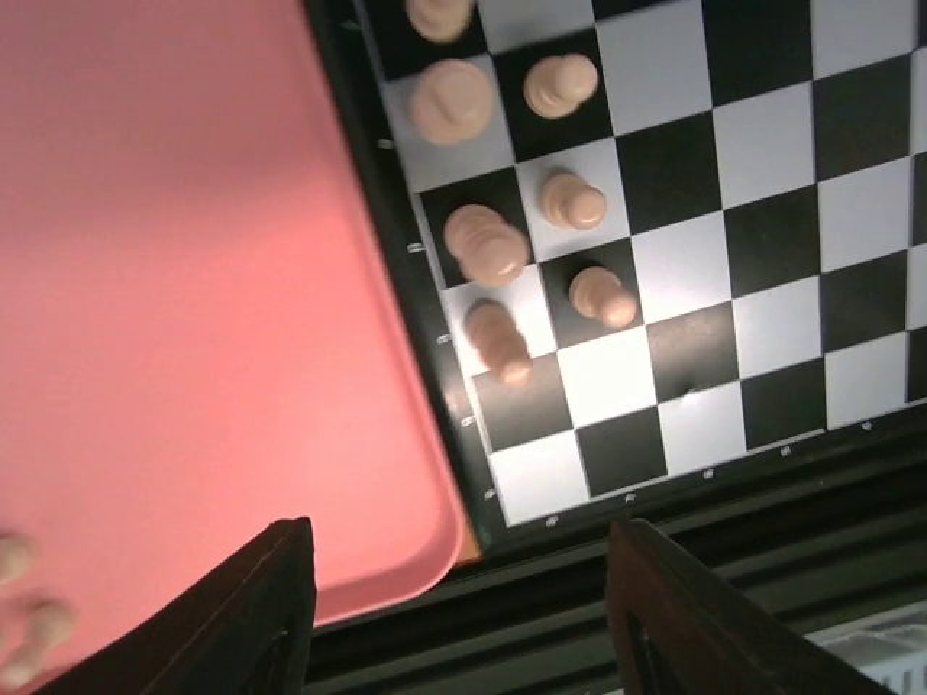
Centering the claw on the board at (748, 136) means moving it 9.0 cm to the right and 5.8 cm up.
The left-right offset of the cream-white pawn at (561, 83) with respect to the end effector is 2.5 cm to the right.
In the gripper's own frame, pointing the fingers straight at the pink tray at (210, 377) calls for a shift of 8.9 cm to the left and 2.1 cm down.
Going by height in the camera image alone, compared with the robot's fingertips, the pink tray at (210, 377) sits higher.
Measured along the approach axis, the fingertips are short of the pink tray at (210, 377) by 10.5 cm.
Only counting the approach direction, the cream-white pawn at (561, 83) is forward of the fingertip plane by 8.5 cm.
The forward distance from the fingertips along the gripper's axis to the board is 11.8 cm.
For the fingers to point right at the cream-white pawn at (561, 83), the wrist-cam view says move up.
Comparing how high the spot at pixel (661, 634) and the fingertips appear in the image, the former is lower.
